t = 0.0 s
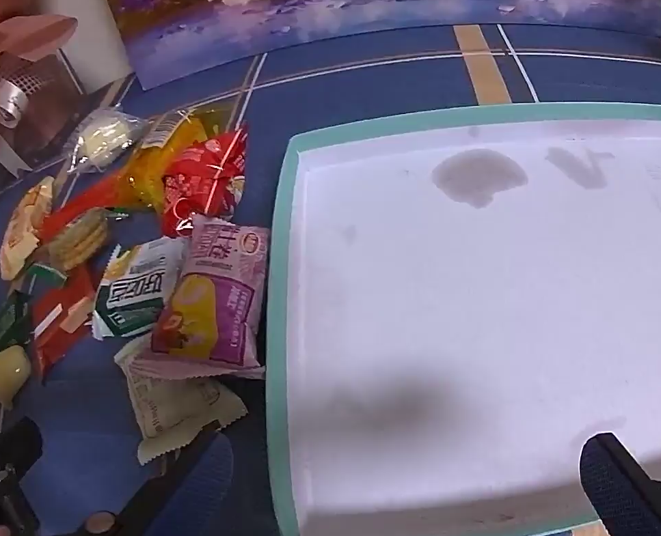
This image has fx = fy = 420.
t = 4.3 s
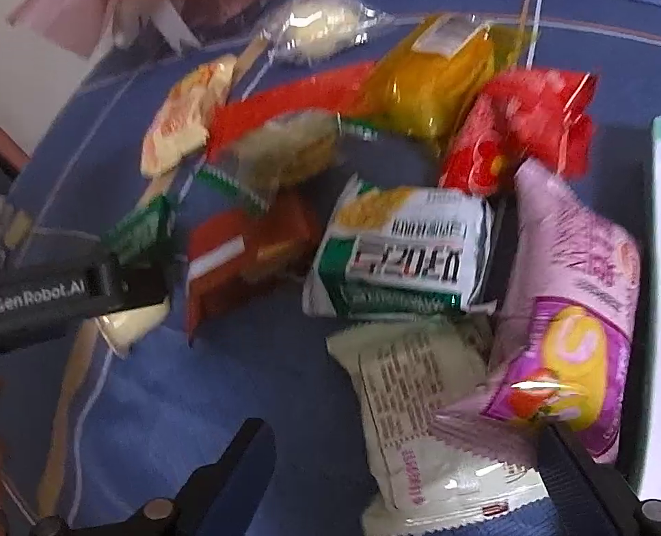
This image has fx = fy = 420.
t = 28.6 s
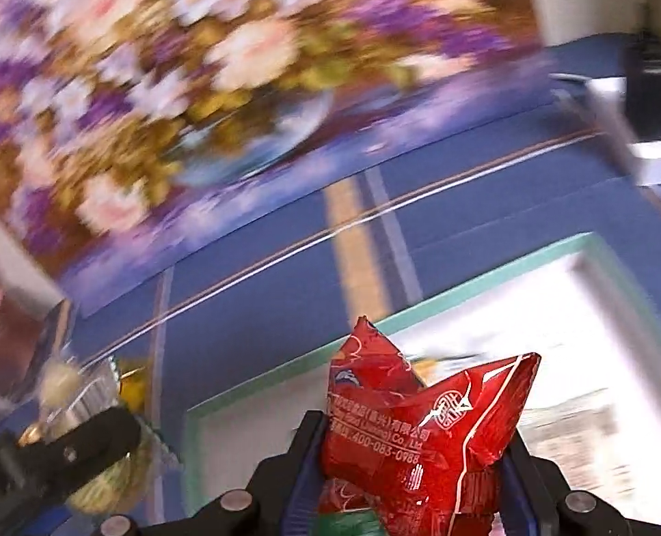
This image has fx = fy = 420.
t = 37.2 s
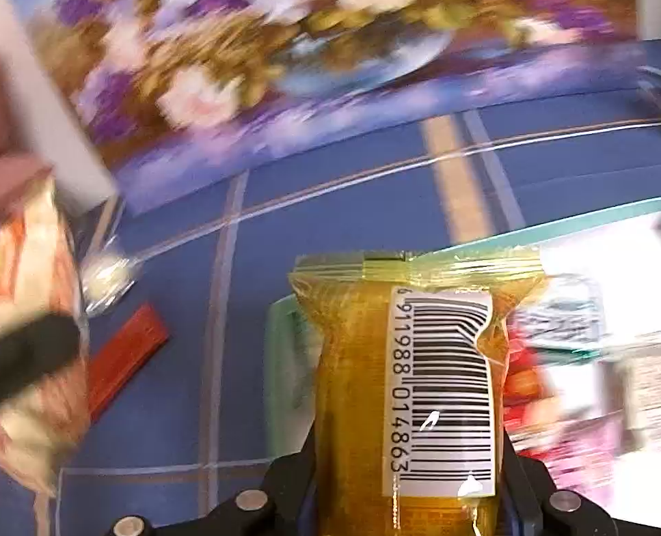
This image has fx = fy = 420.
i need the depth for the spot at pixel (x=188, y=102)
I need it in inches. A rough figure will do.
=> 15
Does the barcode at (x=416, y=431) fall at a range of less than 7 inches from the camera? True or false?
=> true
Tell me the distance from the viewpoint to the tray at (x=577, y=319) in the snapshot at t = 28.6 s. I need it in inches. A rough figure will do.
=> 8
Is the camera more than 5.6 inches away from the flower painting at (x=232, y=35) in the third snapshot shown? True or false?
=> true
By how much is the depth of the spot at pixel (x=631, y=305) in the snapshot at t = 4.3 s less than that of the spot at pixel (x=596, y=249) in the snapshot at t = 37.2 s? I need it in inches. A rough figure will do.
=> 5
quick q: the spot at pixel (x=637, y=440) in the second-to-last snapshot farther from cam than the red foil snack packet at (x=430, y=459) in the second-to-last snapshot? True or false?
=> true
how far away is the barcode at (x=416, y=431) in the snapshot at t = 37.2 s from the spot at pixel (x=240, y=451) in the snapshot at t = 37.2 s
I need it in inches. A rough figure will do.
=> 9
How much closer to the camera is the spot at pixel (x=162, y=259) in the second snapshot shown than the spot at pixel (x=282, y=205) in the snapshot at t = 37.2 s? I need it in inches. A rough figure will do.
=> 6
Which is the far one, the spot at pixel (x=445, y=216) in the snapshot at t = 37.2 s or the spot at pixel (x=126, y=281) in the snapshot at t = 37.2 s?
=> spot at pixel (x=126, y=281) in the snapshot at t = 37.2 s
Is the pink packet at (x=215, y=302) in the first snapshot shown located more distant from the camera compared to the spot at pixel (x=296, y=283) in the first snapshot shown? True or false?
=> false
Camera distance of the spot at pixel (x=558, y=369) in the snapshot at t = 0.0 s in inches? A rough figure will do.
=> 7
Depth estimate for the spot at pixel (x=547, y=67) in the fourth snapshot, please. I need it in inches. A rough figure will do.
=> 13
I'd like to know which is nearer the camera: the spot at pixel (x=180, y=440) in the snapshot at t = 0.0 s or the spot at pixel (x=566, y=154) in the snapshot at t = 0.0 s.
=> spot at pixel (x=180, y=440) in the snapshot at t = 0.0 s
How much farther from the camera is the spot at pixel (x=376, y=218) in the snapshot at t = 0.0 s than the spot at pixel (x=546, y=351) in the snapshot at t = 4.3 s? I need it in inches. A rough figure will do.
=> 6
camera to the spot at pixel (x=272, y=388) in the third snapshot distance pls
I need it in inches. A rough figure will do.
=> 10
